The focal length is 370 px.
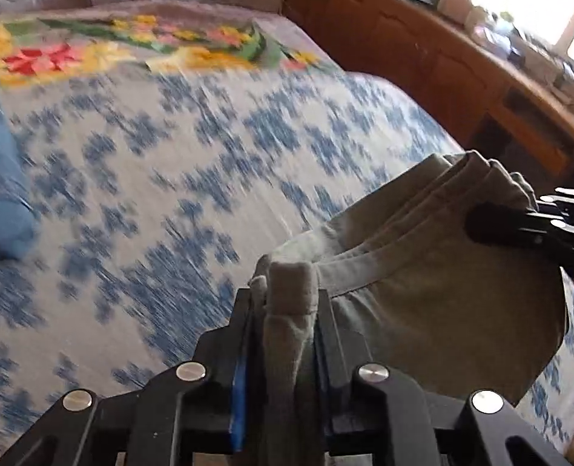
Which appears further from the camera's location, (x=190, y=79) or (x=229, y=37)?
(x=229, y=37)

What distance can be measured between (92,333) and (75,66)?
890mm

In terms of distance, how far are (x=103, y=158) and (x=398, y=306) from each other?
0.724 feet

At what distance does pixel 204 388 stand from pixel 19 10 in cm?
210.8

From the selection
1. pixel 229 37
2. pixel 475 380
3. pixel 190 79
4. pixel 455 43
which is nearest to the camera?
pixel 475 380

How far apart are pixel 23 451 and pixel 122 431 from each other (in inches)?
0.88

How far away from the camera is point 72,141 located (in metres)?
0.247

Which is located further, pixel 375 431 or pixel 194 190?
pixel 194 190

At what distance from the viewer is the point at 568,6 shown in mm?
1146

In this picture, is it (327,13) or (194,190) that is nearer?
(194,190)

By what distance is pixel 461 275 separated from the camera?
0.166m

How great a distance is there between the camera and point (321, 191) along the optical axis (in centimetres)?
29.3

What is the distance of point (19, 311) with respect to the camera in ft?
0.524

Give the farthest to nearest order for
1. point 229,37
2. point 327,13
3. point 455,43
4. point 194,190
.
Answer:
point 327,13
point 455,43
point 229,37
point 194,190

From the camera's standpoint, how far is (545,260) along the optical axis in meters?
0.168

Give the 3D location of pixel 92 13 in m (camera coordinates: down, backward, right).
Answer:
(-0.730, -0.975, -0.657)

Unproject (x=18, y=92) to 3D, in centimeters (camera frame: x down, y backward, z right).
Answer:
(-12.5, -26.2, -24.7)

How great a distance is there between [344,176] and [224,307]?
0.166 m

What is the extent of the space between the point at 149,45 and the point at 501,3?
1.590 meters

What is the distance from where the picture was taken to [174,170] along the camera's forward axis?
26.0 cm

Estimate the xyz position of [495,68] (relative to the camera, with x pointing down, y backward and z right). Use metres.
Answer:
(-0.596, -1.135, 0.777)

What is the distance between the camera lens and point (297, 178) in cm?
29.6

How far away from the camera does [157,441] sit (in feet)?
0.187
